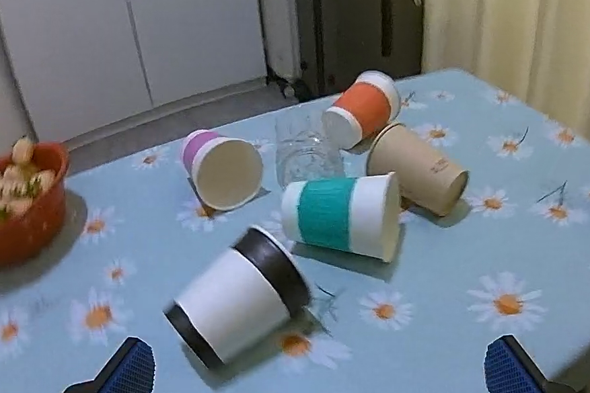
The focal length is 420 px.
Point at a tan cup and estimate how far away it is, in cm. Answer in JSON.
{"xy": [434, 181], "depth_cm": 37.1}
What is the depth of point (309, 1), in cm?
124.4
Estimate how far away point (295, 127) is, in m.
0.417
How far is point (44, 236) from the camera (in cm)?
38.0
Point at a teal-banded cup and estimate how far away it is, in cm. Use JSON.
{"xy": [348, 215], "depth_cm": 32.6}
